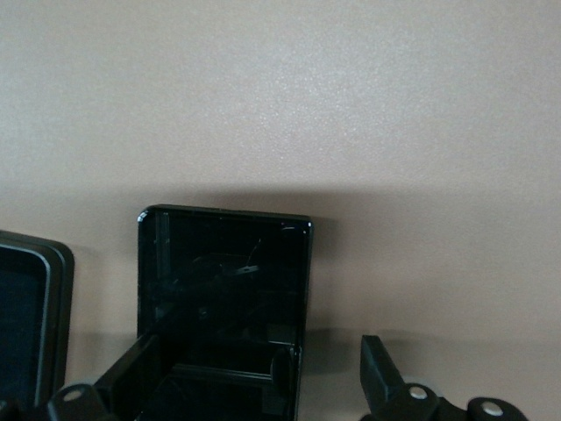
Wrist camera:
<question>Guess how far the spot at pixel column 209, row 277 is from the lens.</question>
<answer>approximately 0.136 metres</answer>
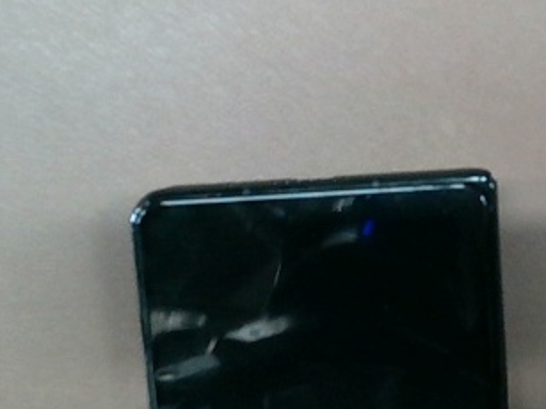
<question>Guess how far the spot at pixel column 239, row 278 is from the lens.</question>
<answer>approximately 0.130 metres</answer>
